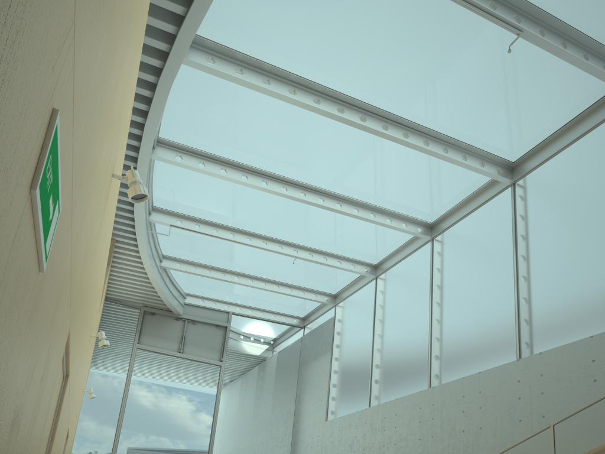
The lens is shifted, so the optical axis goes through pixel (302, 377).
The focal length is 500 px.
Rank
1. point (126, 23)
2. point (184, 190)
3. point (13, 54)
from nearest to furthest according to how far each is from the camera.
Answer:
1. point (13, 54)
2. point (126, 23)
3. point (184, 190)

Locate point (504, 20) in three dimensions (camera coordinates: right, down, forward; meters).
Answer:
(1.80, -3.19, 4.49)

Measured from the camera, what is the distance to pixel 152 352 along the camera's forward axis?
36.4ft

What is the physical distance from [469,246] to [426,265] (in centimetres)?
103

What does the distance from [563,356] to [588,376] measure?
40 centimetres

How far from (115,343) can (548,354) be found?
28.0 ft

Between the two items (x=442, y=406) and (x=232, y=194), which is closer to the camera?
(x=442, y=406)

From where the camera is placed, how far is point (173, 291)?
1094cm

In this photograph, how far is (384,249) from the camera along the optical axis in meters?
9.16

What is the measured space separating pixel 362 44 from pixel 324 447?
7.12 meters

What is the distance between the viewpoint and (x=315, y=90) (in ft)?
18.5

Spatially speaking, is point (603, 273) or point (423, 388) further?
point (423, 388)

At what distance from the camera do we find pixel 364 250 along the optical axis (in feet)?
30.2

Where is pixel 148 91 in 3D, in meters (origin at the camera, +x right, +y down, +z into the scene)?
(-1.57, -2.91, 5.12)

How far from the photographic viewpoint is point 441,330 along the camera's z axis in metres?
7.58

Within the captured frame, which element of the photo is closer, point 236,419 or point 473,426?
point 473,426

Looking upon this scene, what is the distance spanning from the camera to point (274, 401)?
1204cm

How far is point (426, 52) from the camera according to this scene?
201 inches

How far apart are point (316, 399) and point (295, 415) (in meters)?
1.12

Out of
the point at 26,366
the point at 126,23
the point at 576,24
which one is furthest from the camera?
the point at 576,24

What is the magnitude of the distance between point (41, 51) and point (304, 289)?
415 inches

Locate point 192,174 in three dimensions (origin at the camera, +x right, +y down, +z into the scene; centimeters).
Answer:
(-158, -292, 723)

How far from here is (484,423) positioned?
249 inches
